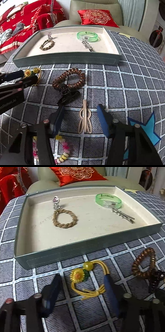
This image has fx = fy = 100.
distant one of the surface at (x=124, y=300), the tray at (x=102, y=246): tray at (x=102, y=246)
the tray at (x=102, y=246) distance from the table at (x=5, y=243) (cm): 18.5
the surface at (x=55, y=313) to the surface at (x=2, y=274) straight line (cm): 10.7
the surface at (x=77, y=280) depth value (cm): 11.8
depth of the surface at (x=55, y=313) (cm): 10.0
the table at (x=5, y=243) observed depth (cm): 15.6
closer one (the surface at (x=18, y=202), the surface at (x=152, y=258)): surface at (x=152, y=258)
